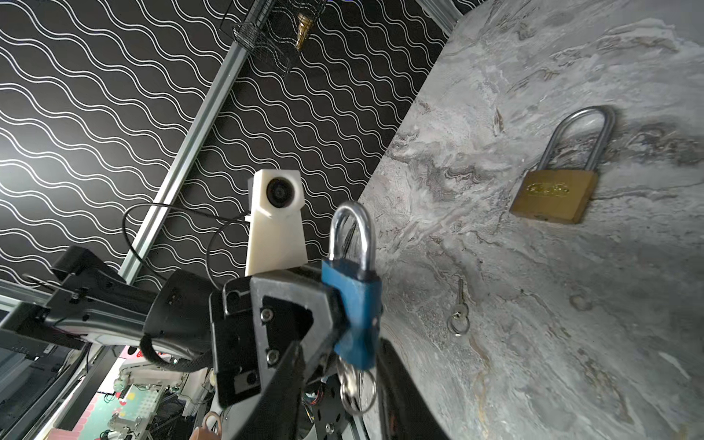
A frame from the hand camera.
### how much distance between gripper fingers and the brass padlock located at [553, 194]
25 centimeters.

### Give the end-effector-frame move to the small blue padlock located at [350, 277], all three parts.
Right by 1 centimeter / up by 2 centimeters / forward by 2 centimeters.

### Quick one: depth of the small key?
27 centimeters.

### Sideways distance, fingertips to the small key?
Right by 14 centimeters.

